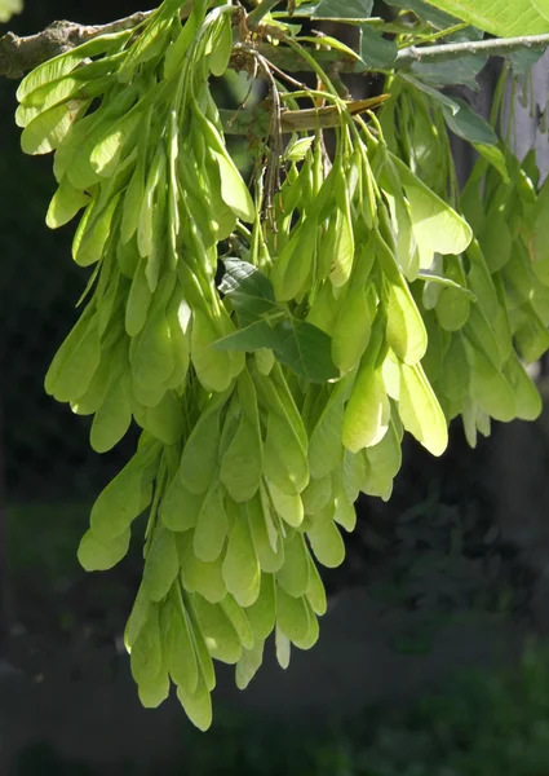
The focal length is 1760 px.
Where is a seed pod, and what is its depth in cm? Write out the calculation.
Pixel: (242, 561)
Edges: (237, 505), (244, 605)
Apparent span = sqrt((244 - 237)**2 + (605 - 505)**2) = 100 px
Actual span ~ 2.8 cm
Depth = focal length * actual span / apparent span = 1760 * 2.8 / 100 = 49.3 cm
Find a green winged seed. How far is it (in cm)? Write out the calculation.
Pixel: (69, 62)
Edges: (17, 91), (129, 30)
Apparent span = sqrt((129 - 17)**2 + (91 - 30)**2) = 128 px
Actual span ~ 3.9 cm
Depth = focal length * actual span / apparent span = 1760 * 3.9 / 128 = 53.6 cm
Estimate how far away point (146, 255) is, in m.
0.48
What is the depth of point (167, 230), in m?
0.48
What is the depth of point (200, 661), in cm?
52.4
